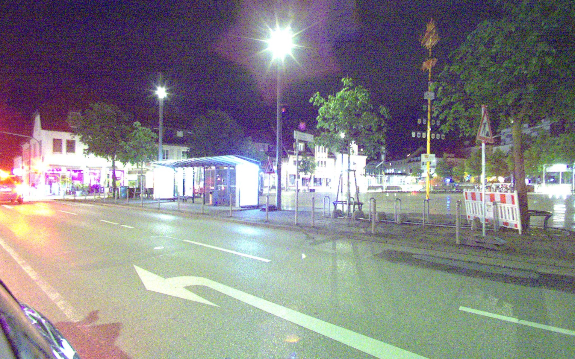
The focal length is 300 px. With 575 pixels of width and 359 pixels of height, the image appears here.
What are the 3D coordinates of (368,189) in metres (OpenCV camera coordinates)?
(11.09, 1.36, 38.95)

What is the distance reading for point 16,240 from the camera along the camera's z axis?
7535mm

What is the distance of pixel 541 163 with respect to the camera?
43.1 m

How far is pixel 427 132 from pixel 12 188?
2880cm

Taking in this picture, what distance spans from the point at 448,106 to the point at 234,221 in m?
7.81

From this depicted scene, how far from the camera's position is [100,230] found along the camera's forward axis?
9.01m

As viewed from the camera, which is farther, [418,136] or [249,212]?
[418,136]

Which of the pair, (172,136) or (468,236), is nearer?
(468,236)

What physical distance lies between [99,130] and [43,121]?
1374 cm

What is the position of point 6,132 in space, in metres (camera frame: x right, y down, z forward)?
(-24.68, -3.94, 26.66)

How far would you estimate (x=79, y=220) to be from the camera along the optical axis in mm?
11645

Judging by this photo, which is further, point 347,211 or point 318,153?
point 318,153

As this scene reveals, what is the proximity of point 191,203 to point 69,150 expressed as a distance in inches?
922

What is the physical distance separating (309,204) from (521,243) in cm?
1262

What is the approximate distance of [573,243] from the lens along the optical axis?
6344 mm

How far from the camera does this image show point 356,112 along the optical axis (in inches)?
476

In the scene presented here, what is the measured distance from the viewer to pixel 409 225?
30.3 ft

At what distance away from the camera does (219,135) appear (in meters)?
31.9

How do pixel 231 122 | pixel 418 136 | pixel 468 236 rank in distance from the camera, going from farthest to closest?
1. pixel 231 122
2. pixel 418 136
3. pixel 468 236

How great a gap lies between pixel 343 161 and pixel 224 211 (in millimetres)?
49724

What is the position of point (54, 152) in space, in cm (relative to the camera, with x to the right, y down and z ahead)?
(-2511, -284, 3288)

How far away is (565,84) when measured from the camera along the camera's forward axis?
23.5 feet

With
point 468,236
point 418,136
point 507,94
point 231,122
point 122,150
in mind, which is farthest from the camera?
point 231,122
